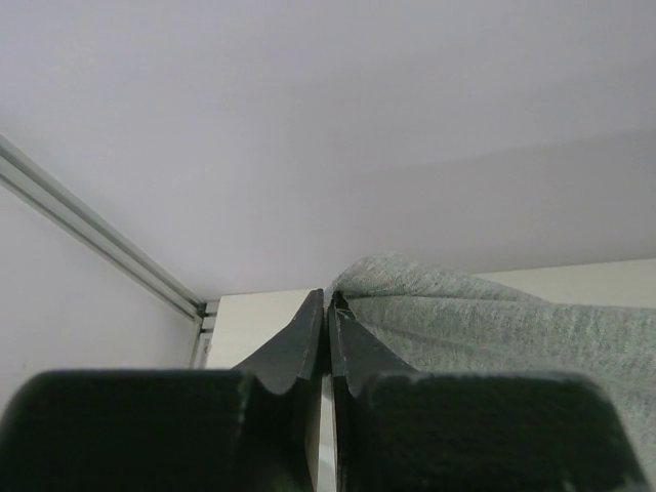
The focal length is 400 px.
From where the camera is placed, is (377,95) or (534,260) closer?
(377,95)

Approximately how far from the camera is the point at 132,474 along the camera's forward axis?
28mm

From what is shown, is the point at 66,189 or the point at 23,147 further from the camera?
the point at 66,189

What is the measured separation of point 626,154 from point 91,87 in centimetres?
51.0

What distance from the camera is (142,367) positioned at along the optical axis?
2.006 ft

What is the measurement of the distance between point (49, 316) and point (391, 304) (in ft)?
1.467

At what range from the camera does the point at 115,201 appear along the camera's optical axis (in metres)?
0.497

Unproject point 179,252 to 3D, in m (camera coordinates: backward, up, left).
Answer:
(-0.590, 0.004, 0.204)

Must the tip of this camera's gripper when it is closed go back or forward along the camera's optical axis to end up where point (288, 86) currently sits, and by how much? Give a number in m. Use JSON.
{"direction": "forward", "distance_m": 0.192}

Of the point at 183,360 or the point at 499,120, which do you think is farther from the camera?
the point at 183,360

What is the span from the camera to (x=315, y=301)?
0.413 ft

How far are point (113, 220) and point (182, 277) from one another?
0.159 m

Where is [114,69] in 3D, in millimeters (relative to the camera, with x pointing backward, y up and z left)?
(-338, 161, 174)

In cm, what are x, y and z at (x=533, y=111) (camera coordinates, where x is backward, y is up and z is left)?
(-34.0, 12.8, -19.2)

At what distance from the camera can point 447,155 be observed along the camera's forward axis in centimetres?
39.1

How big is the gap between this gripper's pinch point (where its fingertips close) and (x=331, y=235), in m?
0.379

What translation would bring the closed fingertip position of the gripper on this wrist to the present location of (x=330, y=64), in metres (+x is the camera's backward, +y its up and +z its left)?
(-0.171, 0.174, -0.013)

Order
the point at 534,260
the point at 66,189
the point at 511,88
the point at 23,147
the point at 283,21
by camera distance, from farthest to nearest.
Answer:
the point at 534,260
the point at 66,189
the point at 23,147
the point at 511,88
the point at 283,21

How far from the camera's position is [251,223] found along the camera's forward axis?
51.7 centimetres

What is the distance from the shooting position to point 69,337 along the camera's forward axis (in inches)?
19.59

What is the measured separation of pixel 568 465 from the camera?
0.027 metres

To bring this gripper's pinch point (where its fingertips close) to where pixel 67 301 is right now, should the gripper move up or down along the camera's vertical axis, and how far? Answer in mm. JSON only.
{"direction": "down", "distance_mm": 42}

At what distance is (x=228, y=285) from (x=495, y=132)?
0.473 m

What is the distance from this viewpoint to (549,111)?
0.338m

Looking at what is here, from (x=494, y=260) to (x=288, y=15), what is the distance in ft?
1.359

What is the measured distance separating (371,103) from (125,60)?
21.2 cm

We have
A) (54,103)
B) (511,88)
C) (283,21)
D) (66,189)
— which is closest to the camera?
(283,21)
